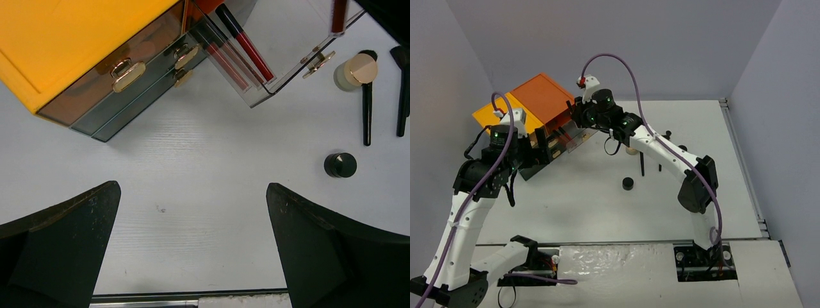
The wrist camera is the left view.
> hey which is further back, the round black compact @ (340,164) or the spot at pixel (61,241)
round black compact @ (340,164)
> Which is more close to camera, the spot at pixel (41,71) or the spot at pixel (205,243)?
spot at pixel (41,71)
> what depth is the gold-lidded jar @ (356,70) at
Measure in cm.
44.1
> Let me know the depth of the spot at pixel (235,121). Measure in cm.
45.4
